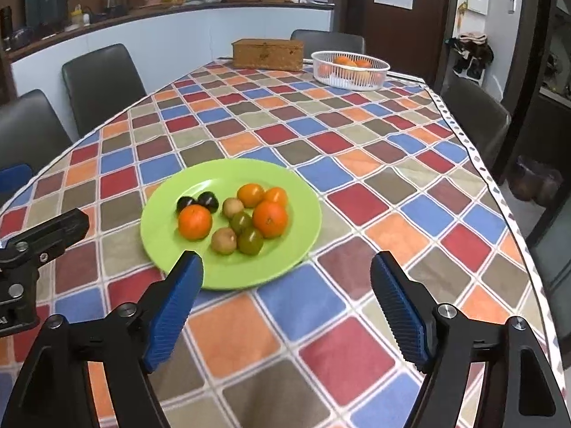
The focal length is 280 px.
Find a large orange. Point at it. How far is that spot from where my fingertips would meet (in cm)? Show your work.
Where the fingertips would meet: at (288, 254), depth ≈ 12.9 cm
Large orange: at (268, 216), depth ≈ 29.4 cm
Forward = object depth - fingertip depth = 29.4 - 12.9 = 16.5 cm
Right of the fingertips ≈ -2.0 cm
Down from the fingertips ≈ 0.4 cm
Total distance = sqrt(forward^2 + right^2 + down^2) = sqrt(16.5^2 + (-2.0)^2 + 0.4^2) = 16.6 cm
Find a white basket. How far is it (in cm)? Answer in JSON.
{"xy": [333, 74], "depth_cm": 76.0}
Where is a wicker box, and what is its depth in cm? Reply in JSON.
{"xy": [251, 54], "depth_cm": 90.6}
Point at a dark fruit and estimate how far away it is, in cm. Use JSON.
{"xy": [206, 198], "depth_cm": 33.0}
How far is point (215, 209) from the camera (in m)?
0.33
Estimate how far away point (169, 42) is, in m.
1.39
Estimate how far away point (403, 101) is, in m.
0.75
